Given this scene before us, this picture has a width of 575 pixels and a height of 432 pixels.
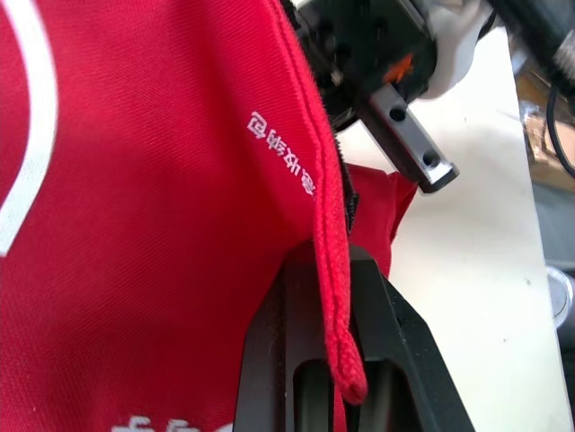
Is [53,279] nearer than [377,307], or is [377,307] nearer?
[377,307]

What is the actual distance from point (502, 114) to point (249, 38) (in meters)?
0.282

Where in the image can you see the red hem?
[334, 298]

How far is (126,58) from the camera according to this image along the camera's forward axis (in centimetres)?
9.5

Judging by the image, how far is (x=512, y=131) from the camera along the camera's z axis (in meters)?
0.278

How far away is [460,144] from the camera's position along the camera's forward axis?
257 millimetres

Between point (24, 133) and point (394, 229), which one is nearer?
point (24, 133)

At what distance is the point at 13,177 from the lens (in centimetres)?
8.9

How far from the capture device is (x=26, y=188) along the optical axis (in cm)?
9.0

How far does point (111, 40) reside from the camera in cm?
9.4

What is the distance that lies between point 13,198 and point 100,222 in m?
0.022

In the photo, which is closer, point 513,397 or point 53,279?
point 53,279

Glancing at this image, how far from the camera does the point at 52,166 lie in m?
0.091

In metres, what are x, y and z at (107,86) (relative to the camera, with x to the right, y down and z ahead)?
(-0.049, -0.035, 0.094)

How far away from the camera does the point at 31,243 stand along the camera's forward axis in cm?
8.7

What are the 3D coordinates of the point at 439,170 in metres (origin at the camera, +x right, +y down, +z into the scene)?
(0.058, -0.018, 0.137)

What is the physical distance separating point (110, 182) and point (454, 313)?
7.19 inches

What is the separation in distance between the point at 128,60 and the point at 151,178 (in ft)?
0.106
